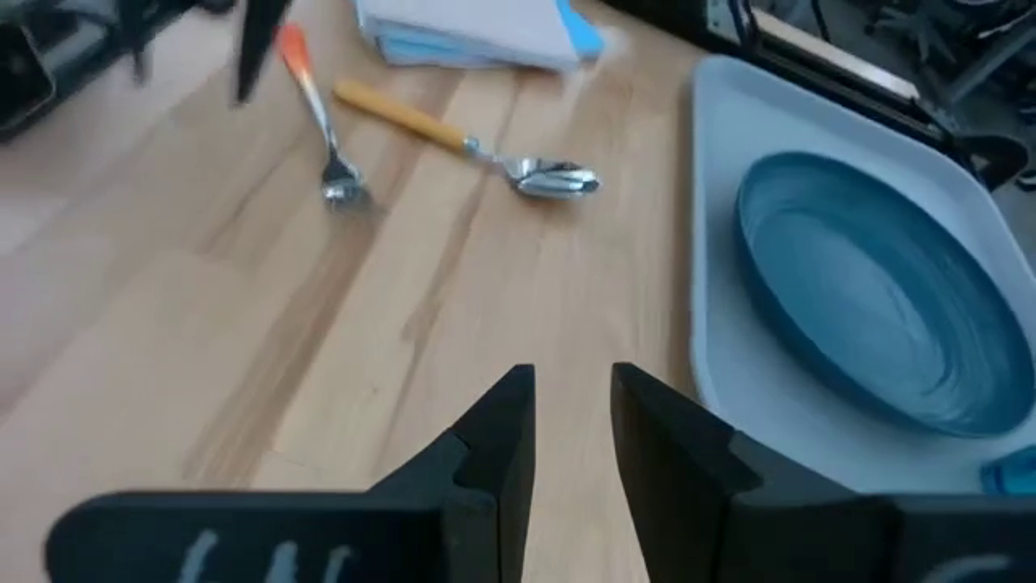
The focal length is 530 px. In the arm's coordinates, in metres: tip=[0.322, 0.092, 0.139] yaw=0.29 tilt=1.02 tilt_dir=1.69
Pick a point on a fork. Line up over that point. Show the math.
Fork: pixel (343, 187)
Going straight down, the gripper lands at: (451, 536)
Error right in the picture ≈ -0.079 m
Error up in the picture ≈ 0.178 m
Picture right, in the arm's axes = (cos(yaw), sin(yaw)) = (cos(0.29), sin(0.29)) = (0.958, 0.286)
Picture up, in the arm's axes = (-sin(yaw), cos(yaw)) = (-0.286, 0.958)
Move = error right × picture right + error up × picture up = -0.079 × (0.958, 0.286) + 0.178 × (-0.286, 0.958) = (-0.127, 0.148) m
Target = tip + move = (0.322, 0.092) + (-0.127, 0.148) = (0.195, 0.240) m
Length of the move = √((-0.127)² + 0.148²) = 0.195 m
Lined up before the move (within 0.02 m)? 0.195 ≥ 0.02, so no
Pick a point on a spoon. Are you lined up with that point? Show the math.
Spoon: pixel (544, 178)
Going straight down, the gripper lands at: (451, 536)
Error right in the picture ≈ 0.040 m
Error up in the picture ≈ 0.215 m
Picture right, in the arm's axes = (cos(yaw), sin(yaw)) = (cos(0.29), sin(0.29)) = (0.958, 0.286)
Picture up, in the arm's axes = (-sin(yaw), cos(yaw)) = (-0.286, 0.958)
Move = error right × picture right + error up × picture up = 0.040 × (0.958, 0.286) + 0.215 × (-0.286, 0.958) = (-0.023, 0.217) m
Target = tip + move = (0.322, 0.092) + (-0.023, 0.217) = (0.299, 0.309) m
Length of the move = √((-0.023)² + 0.217²) = 0.218 m
Lined up (within 0.02 m)? 0.218 ≥ 0.02, so no
